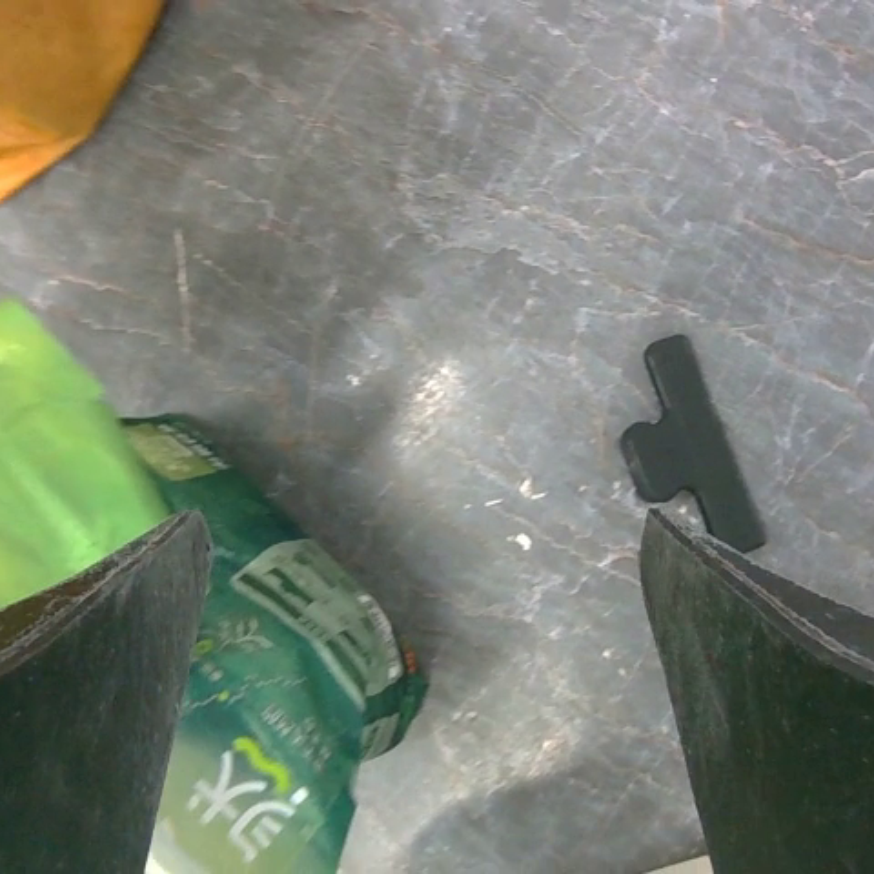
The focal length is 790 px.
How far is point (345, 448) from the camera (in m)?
0.404
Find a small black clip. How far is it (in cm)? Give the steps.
Position in the image: (676, 447)
Edge pixels: (630, 474), (725, 437)
Span in the image = √((725 − 630)² + (474 − 437)²) = 102 px
Actual span ≈ 4.5 cm
Depth = focal length × actual span / span in the image = 790 × 4.5 / 102 = 34.9 cm
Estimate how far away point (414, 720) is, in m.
0.380
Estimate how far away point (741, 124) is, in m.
0.357
